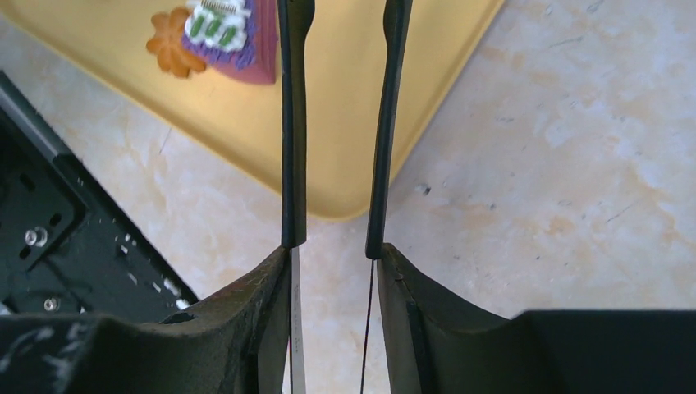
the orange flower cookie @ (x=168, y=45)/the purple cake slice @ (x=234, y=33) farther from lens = The orange flower cookie
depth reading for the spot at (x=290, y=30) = 12.4cm
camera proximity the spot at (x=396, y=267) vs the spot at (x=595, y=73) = The spot at (x=396, y=267)
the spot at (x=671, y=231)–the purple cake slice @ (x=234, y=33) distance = 27.3cm
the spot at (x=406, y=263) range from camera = 11.5cm
